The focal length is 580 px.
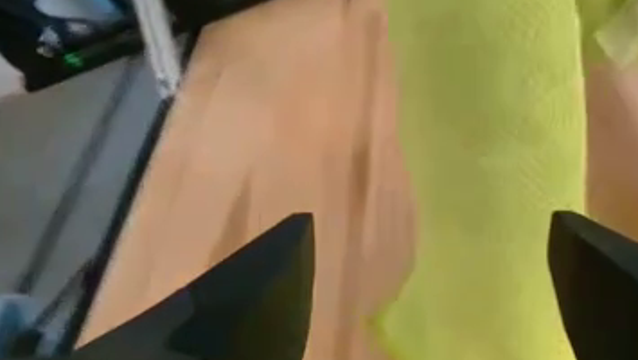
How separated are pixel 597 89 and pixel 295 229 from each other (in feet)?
0.994

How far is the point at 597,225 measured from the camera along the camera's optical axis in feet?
0.311

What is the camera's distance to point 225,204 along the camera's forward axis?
0.456 metres

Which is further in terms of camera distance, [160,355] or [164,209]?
[164,209]

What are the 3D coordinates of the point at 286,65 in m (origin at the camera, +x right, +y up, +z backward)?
(-0.028, 0.103, -0.526)

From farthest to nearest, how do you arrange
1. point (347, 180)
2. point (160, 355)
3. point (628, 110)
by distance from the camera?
point (347, 180) > point (628, 110) > point (160, 355)

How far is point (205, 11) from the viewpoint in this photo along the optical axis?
64.1cm

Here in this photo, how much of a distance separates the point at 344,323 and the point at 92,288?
23.0 cm

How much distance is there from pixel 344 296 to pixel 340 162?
105 mm

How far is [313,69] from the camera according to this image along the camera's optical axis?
0.503 meters

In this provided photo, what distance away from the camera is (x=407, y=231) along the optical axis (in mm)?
354

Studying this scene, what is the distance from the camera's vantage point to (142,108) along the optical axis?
0.606 meters

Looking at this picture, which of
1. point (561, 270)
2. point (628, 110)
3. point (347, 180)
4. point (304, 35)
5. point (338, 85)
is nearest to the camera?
point (561, 270)

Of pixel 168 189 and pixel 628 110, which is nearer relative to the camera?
pixel 628 110

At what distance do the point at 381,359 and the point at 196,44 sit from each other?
439 mm

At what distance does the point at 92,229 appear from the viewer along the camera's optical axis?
520mm

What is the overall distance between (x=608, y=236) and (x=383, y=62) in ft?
1.263

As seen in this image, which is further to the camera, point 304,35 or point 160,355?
point 304,35

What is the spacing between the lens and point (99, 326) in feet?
1.459

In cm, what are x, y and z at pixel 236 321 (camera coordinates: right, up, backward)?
(-0.9, -1.6, -6.8)

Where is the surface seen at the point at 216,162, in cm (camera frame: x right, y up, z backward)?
(-8.2, 1.5, -49.3)

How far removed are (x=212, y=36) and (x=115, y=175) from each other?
182 millimetres

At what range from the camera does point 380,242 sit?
35.9cm
